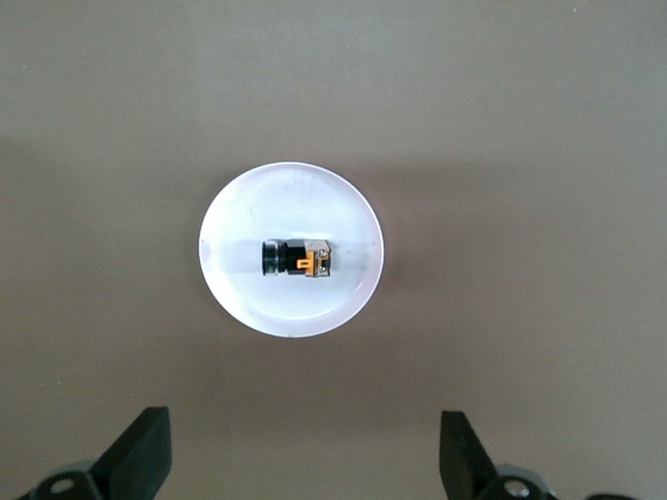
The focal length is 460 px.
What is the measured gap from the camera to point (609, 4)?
41.2 centimetres

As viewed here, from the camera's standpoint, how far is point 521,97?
1.432ft

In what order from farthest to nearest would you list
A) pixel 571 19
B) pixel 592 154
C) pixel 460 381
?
pixel 460 381
pixel 592 154
pixel 571 19

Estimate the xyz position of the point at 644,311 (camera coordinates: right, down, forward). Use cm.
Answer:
(34.6, 6.8, 50.2)

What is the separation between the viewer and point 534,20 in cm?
41.7

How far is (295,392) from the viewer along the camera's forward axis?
1.749ft

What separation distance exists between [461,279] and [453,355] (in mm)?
92

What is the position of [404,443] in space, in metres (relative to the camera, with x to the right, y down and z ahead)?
(0.086, 0.235, 0.554)

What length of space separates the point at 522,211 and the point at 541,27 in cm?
17.2

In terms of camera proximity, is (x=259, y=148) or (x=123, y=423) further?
(x=123, y=423)

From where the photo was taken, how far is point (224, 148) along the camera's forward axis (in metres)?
0.452

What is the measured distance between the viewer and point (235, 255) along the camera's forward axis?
0.481 m

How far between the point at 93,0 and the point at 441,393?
20.95 inches

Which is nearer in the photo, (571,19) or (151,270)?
(571,19)

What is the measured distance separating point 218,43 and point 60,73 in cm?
15.2

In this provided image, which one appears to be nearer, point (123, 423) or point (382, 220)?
point (382, 220)

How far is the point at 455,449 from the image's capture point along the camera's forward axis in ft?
0.421

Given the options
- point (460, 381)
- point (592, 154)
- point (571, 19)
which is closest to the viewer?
point (571, 19)

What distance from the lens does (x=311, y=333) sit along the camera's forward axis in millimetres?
491

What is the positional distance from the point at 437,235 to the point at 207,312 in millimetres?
260

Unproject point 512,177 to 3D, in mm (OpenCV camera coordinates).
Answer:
(180, -72, 459)

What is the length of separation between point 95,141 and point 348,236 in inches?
10.42

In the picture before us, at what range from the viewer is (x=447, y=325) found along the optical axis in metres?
0.508
